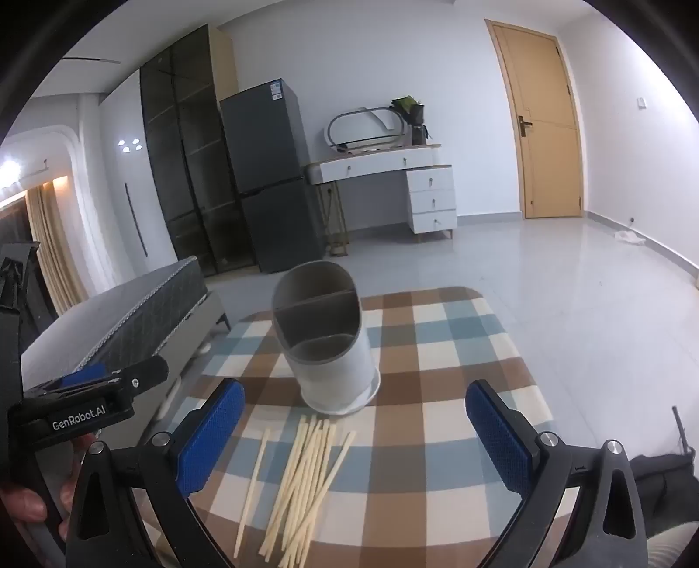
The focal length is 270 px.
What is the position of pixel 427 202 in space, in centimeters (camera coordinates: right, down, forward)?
(50.0, -71.6, 175.9)

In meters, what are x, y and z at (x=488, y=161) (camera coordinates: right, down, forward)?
(1.181, -1.280, 1.960)

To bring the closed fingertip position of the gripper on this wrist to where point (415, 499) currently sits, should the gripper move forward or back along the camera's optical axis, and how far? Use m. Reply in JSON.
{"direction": "forward", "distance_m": 0.090}

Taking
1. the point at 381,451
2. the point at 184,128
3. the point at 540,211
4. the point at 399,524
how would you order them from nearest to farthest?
the point at 399,524, the point at 381,451, the point at 184,128, the point at 540,211

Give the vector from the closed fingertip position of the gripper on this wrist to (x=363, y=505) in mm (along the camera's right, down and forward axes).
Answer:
(6, 174, 94)

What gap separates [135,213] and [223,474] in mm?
2621

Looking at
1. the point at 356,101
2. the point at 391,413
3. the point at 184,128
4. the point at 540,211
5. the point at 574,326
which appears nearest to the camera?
the point at 391,413

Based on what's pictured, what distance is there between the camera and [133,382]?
0.11 metres

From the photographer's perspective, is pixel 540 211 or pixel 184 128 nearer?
pixel 184 128

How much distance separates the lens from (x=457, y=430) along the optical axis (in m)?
0.28

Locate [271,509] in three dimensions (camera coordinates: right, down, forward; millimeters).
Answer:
(-96, 230, 226)

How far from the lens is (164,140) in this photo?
4.843 feet

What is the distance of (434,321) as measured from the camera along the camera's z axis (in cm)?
48.8

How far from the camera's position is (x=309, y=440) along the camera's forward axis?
12.15 inches

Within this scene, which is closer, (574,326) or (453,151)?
(574,326)

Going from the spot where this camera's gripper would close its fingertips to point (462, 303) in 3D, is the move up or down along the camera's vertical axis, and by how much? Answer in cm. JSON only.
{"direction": "up", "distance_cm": 3.6}

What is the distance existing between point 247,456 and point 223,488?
59mm

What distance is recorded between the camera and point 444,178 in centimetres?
166.7

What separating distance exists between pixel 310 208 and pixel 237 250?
711mm

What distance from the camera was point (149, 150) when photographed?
1.50m

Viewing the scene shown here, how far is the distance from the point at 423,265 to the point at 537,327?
834 mm

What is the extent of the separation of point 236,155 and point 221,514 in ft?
6.35

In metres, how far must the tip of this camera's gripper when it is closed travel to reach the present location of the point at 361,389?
0.21

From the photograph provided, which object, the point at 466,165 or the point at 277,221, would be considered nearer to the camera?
the point at 277,221

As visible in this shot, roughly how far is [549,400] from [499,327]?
0.44 meters

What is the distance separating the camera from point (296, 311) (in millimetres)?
330

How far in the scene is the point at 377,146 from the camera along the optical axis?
191.9cm
